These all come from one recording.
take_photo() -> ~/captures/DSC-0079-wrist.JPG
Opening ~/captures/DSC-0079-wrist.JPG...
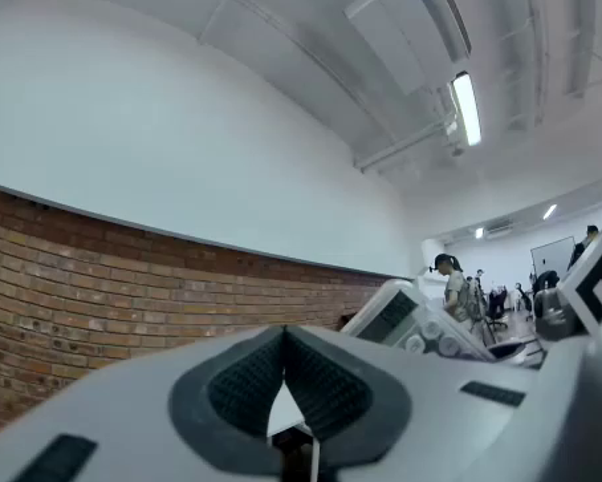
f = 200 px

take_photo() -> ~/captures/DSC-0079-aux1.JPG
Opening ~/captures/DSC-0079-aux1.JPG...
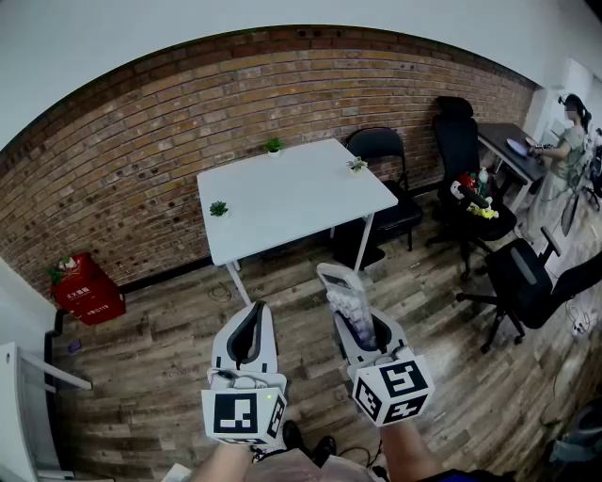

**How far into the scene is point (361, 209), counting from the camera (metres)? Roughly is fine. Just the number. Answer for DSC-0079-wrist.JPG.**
2.2

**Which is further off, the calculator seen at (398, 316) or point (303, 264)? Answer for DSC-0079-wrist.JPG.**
point (303, 264)

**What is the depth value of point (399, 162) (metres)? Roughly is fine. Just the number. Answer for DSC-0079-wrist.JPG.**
2.8

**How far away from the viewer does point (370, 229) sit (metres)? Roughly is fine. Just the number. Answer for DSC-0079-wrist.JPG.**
2.3

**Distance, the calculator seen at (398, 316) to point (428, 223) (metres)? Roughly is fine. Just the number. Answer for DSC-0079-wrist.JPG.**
3.7

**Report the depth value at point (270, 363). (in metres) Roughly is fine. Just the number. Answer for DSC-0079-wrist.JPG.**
0.1

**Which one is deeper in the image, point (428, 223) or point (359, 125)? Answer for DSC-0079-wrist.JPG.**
point (428, 223)

